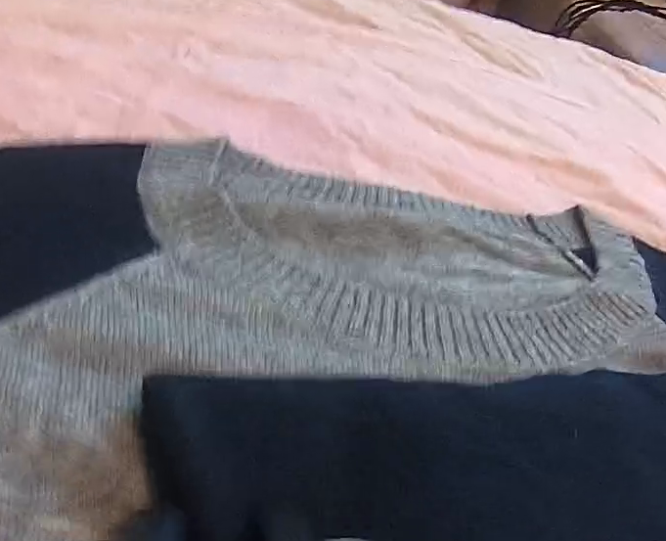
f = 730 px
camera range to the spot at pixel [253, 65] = 0.35 m
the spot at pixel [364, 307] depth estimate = 0.23 m
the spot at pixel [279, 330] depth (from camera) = 0.21 m
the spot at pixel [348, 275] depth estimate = 0.24 m
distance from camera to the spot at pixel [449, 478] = 0.16 m
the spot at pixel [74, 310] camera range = 0.19 m
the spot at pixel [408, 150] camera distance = 0.32 m
